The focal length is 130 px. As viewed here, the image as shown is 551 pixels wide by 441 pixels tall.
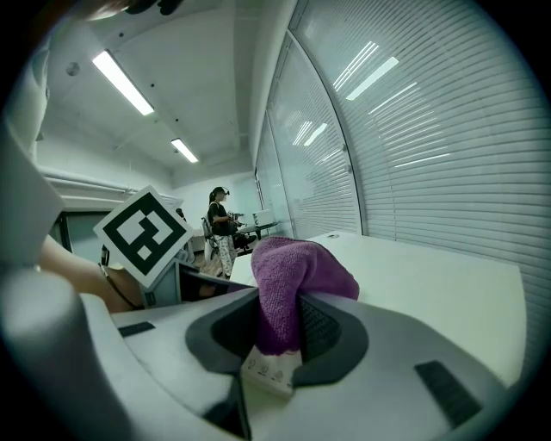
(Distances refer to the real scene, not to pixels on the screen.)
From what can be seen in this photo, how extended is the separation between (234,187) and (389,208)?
15.485 feet

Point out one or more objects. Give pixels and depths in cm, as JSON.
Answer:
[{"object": "cloth", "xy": [292, 268], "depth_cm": 9.0}]

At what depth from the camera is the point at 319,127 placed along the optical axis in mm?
663

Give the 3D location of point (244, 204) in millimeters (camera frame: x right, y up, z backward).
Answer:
(-1168, 655, -4632)

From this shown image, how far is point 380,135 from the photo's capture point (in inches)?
14.07

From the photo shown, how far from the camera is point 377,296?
0.647ft

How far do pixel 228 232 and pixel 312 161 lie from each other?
1794mm

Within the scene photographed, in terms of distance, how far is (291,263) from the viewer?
0.092m

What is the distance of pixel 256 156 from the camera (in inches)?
122.61

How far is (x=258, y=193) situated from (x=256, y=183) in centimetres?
40.1

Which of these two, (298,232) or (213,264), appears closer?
(298,232)

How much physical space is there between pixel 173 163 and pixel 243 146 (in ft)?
8.562

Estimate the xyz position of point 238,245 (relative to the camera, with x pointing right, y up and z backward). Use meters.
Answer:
(-0.855, -0.507, -2.829)

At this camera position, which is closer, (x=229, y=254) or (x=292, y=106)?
(x=292, y=106)

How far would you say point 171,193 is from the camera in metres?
4.016

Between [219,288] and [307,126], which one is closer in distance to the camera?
[219,288]

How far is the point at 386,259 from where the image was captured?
30.9cm

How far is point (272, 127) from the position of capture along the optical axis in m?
1.511
